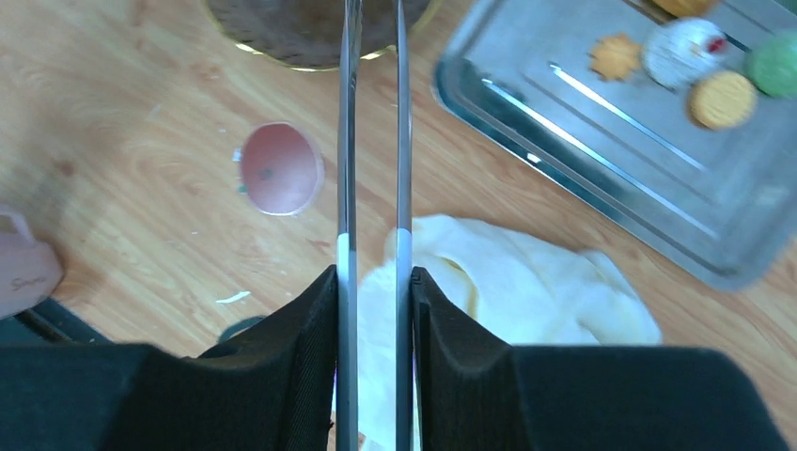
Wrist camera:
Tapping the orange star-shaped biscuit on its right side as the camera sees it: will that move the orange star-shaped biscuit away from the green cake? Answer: yes
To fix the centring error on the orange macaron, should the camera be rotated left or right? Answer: right
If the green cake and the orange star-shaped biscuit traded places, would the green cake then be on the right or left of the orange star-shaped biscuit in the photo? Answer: left
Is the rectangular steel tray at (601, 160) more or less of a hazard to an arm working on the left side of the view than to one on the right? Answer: less
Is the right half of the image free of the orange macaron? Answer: no
